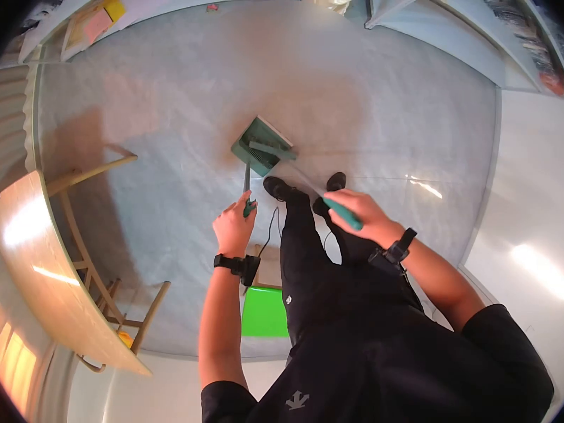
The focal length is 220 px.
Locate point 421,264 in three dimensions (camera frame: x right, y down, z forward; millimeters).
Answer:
(252, 94, 325)

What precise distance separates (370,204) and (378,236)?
0.06 m

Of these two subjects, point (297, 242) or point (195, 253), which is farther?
point (195, 253)

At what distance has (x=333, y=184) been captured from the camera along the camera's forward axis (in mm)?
1231

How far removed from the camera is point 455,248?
5.383 ft

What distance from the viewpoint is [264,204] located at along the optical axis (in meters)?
1.22

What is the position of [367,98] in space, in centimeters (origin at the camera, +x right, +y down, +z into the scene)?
(48.5, -65.6, 105.8)

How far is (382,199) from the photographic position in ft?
4.46

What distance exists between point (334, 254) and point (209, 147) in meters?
0.88

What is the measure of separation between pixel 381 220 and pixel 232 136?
97.5cm

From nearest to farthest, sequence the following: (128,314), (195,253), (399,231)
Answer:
(399,231)
(195,253)
(128,314)

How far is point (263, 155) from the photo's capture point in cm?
104.9

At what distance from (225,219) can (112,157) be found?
111.9cm

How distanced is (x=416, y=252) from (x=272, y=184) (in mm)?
928

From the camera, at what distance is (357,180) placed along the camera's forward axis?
50.53 inches

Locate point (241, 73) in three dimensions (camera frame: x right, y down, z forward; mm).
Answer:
(-223, -750, 988)

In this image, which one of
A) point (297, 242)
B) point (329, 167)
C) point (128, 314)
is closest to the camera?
point (297, 242)

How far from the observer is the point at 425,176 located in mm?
1308

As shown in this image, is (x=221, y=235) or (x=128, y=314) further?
(x=128, y=314)

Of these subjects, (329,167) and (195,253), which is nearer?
(329,167)

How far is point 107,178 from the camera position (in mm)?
1039

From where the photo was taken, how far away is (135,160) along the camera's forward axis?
1064mm

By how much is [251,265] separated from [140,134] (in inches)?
43.25
